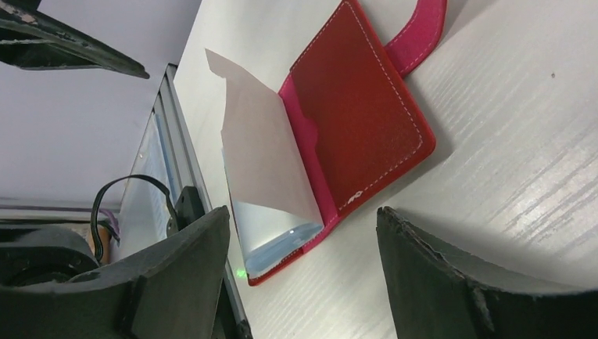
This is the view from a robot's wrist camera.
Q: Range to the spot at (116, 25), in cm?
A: 40.7 centimetres
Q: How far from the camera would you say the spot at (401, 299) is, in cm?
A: 11.1 centimetres
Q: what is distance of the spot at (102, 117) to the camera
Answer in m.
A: 0.478 metres
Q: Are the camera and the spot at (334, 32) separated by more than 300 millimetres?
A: No
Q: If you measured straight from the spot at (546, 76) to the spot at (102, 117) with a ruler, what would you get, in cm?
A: 51.5 centimetres
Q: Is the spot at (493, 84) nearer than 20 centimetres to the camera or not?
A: Yes
